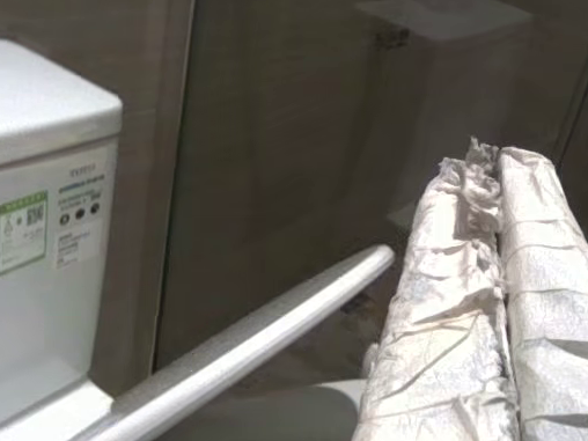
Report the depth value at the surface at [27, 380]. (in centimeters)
about 75.2 centimeters
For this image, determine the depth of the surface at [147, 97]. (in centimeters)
about 105.9 centimeters
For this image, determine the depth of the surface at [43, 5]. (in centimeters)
about 89.1 centimeters
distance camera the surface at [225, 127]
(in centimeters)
about 115.2 centimeters
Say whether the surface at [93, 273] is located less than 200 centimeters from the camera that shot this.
yes
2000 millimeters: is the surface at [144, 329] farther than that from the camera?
no
